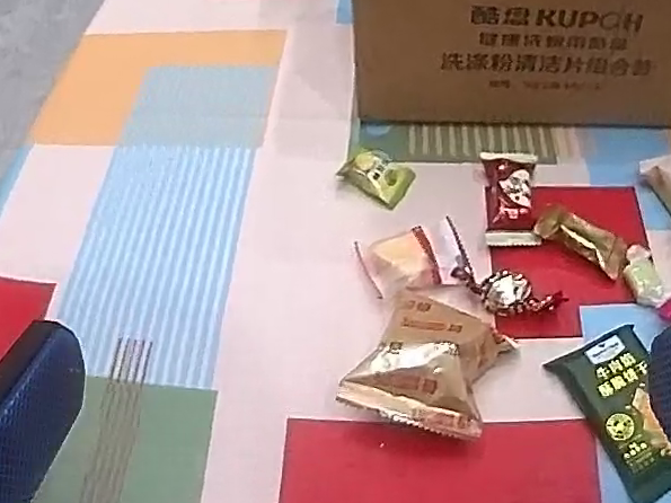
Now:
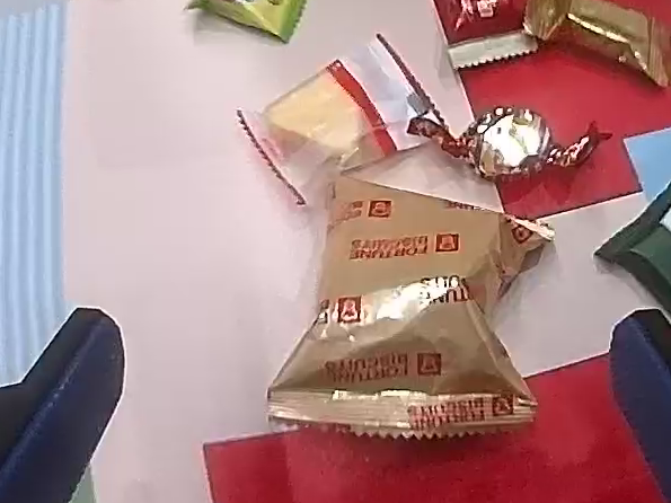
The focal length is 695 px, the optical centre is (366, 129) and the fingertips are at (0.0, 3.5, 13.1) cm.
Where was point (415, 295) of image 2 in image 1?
[431, 348]
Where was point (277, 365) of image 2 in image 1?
[348, 370]
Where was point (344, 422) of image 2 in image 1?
[376, 407]
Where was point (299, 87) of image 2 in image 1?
[394, 236]
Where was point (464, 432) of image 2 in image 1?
[439, 431]
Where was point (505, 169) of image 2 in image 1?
[501, 306]
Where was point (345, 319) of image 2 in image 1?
[391, 352]
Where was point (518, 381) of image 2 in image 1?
[477, 415]
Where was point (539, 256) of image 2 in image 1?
[507, 357]
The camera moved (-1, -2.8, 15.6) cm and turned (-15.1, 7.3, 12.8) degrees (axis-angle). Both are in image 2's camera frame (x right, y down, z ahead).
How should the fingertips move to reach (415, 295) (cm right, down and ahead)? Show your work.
In image 1: (431, 348)
Lens distortion: small
Corrected for the turn = (431, 348) rotated by (15.1, -7.3, -12.8) degrees = (366, 149)
Parallax in y = 149 − 295 = -146 px
Pixels from centre = 149 − 129 = 20 px
Depth = (focal length × move down − pixels from centre × move ahead) ÷ parallax = (695 × (-2.8) − 20 × 15.6) ÷ (-146) = (-1946 − 312) ÷ (-146) = -2258 ÷ (-146) = 15.5 cm
Right of the camera = (x − centre x) × depth ÷ focal length = (415 − 366) × 15.5 ÷ 695 = 1.1 cm
Down from the camera = (y − centre y) × depth ÷ focal length = (295 − 129) × 15.5 ÷ 695 = 3.7 cm
Offset = (right, down, depth) − fingertips = (1.1, 3.7, 15.5) − (0.0, 3.5, 13.1) = (1.1, 0.2, 2.4) cm
Between the fingers? no
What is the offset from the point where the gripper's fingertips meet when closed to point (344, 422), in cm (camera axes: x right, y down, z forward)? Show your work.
In image 1: (376, 407)
Lens distortion: noticeable, but triangulation still works here
Corrected for the turn = (376, 407) rotated by (15.1, -7.3, -12.8) degrees = (328, 213)
Parallax in y = 213 − 422 = -209 px
Pixels from centre = 213 − 129 = 84 px
Depth = (focal length × move down − pixels from centre × move ahead) ÷ parallax = (695 × (-2.8) − 84 × 15.6) ÷ (-209) = (-1946 − 1310.4) ÷ (-209) = -3256.4 ÷ (-209) = 15.6 cm
Right of the camera ≈ -0.5 cm
Down from the camera ≈ 7.0 cm
Offset = (right, down, depth) − fingertips = (-0.5, 7.0, 15.6) − (0.0, 3.5, 13.1) = (-0.5, 3.5, 2.5) cm
Between the fingers? no
